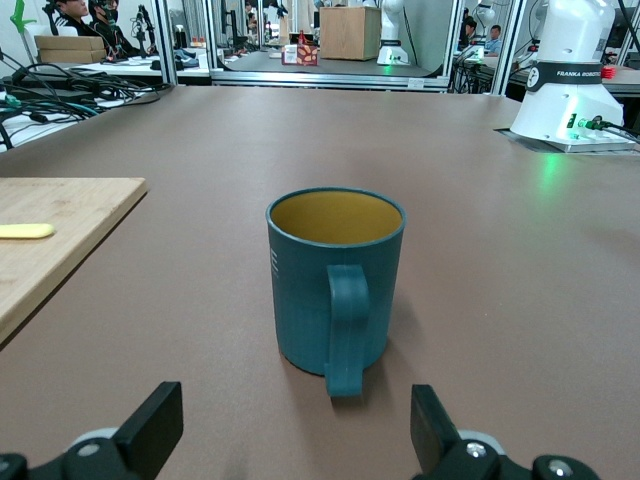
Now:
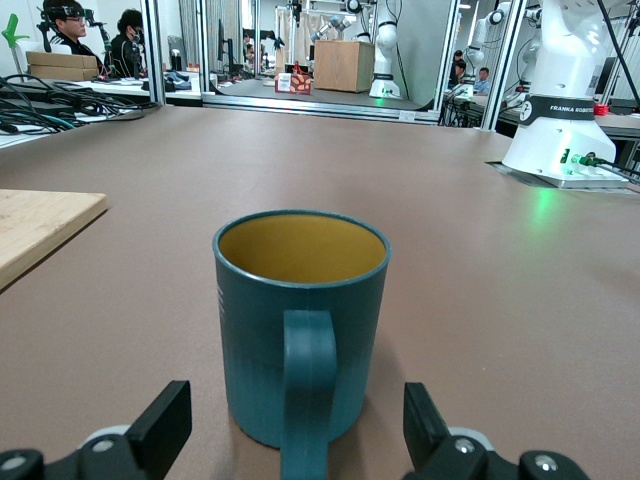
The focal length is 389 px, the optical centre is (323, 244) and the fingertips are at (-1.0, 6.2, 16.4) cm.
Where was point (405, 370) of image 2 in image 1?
[418, 318]
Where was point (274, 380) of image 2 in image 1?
[319, 321]
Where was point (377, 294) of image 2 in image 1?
[396, 252]
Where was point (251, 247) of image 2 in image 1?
[295, 218]
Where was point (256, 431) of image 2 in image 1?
[304, 363]
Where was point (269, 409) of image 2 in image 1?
[315, 344]
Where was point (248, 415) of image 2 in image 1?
[297, 351]
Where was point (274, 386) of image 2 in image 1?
[319, 326]
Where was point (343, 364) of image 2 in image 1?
[372, 305]
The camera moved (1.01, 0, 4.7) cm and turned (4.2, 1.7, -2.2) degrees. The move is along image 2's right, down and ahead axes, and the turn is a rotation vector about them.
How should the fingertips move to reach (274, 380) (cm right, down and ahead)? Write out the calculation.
Same point in image 1: (319, 321)
Lens distortion: small
Corrected for the turn = (319, 321) rotated by (-4.2, -1.7, 2.2) degrees = (304, 351)
Shift in x = 304 - 274 = 30 px
Pixels from centre = 304 - 323 = -19 px
Depth = (focal length * move right - pixels from centre * move ahead) / shift = (389 * 1.01 - (-19) * 4.7) / 30 = (392.89 - (-89.3)) / 30 = 482.19 / 30 = 16.1 cm
Right of the camera = (x - centre x) * depth / focal length = (274 - 323) * 16.1 / 389 = -2.0 cm
Down from the camera = (y - centre y) * depth / focal length = (380 - 244) * 16.1 / 389 = 5.6 cm
From the fingertips = (right, down, depth) - fingertips = (-2.0, 5.6, 16.1) - (-1.0, 6.2, 16.4) = (-1.0, -0.6, -0.3) cm
Would the fingertips close on that exact spot? yes
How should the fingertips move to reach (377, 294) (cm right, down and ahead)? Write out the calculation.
Same point in image 1: (396, 252)
Lens distortion: small
Corrected for the turn = (396, 252) rotated by (-4.2, -1.7, 2.2) degrees = (384, 283)
Shift in y = 283 - 294 = -11 px
Pixels from centre = 283 - 244 = 39 px
Depth = (focal length * move down - pixels from centre * move ahead) / shift = (389 * 0 - 39 * 4.7) / (-11) = (0 - 183.3) / (-11) = -183.3 / (-11) = 16.7 cm
Right of the camera = (x - centre x) * depth / focal length = (377 - 323) * 16.7 / 389 = 2.3 cm
Down from the camera = (y - centre y) * depth / focal length = (294 - 244) * 16.7 / 389 = 2.1 cm
From the fingertips = (right, down, depth) - fingertips = (2.3, 2.1, 16.7) - (-1.0, 6.2, 16.4) = (3.3, -4.1, 0.3) cm
Would the fingertips close on that exact spot? no
